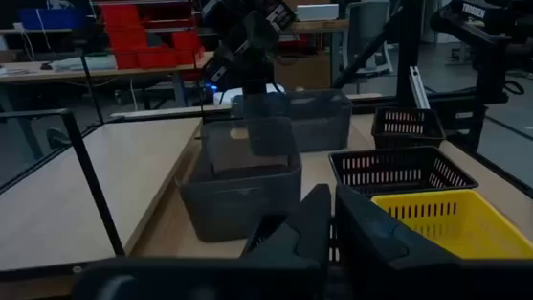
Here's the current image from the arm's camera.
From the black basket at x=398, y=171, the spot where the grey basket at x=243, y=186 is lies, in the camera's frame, 20 centimeters to the left, 1 centimeter down and 12 centimeters back.
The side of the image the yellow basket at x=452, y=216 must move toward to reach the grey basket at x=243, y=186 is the left.
